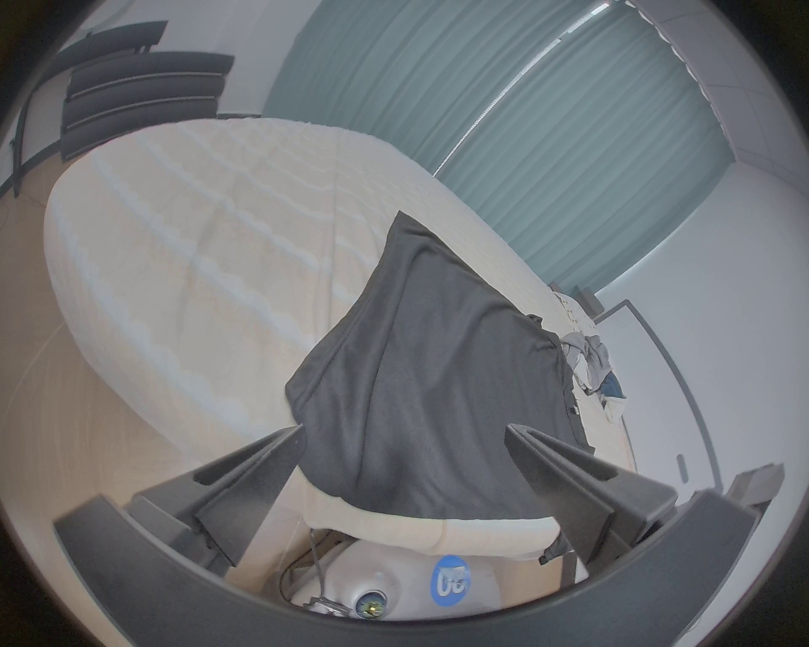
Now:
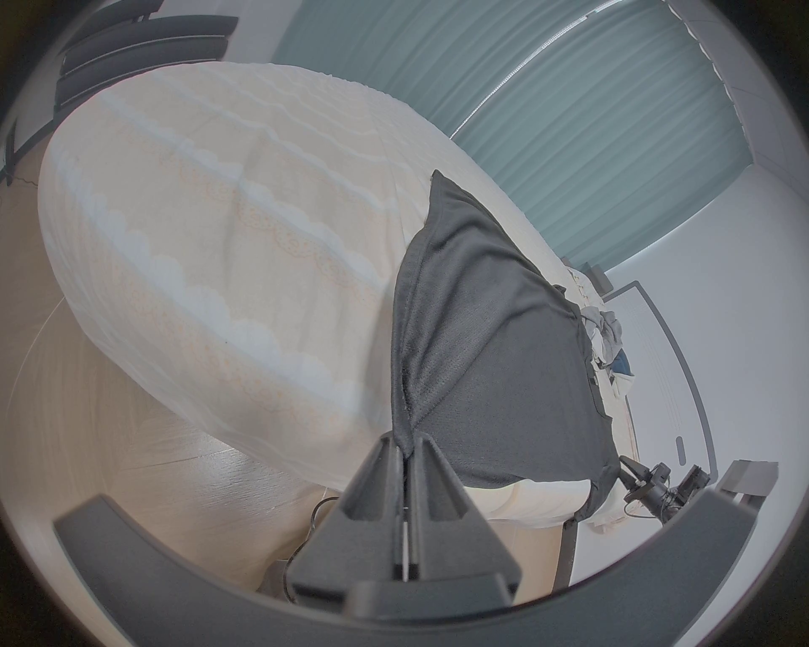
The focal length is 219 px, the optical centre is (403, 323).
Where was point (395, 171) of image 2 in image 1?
[346, 224]
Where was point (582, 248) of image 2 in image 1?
[573, 270]
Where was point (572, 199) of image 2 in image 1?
[557, 224]
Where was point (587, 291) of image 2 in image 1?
[576, 315]
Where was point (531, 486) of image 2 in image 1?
[464, 525]
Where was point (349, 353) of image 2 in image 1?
[264, 399]
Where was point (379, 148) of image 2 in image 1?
[334, 203]
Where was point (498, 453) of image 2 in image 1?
[413, 493]
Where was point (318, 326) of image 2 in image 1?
[241, 377]
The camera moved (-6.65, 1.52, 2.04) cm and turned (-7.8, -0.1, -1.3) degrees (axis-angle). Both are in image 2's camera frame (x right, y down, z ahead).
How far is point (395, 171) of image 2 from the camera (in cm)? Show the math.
Same point in image 1: (346, 224)
Lens distortion: too large to triangulate
Depth ≈ 24.5 cm
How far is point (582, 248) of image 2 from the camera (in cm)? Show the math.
Same point in image 1: (573, 270)
Lens distortion: too large to triangulate
Depth ≈ 149.7 cm
